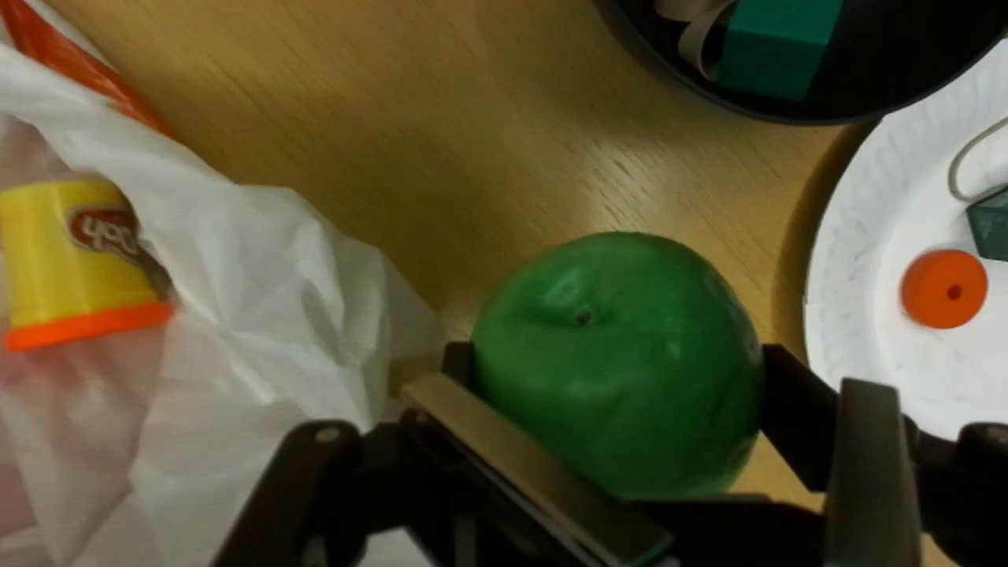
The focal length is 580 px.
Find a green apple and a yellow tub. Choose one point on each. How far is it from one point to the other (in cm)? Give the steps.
Green apple: pixel (623, 370), depth: about 12.5 cm
Yellow tub: pixel (75, 252), depth: about 20.0 cm
Difference in the image plane: about 17.7 cm
Depth difference = 20.0 - 12.5 = 7.5 cm
Straight-line distance = sqrt(difference in the image plane^2 + depth difference^2) = sqrt(17.7^2 + 7.5^2) = 19.2 cm
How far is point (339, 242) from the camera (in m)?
0.20
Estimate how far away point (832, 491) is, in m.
0.09
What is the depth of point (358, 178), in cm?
24.3
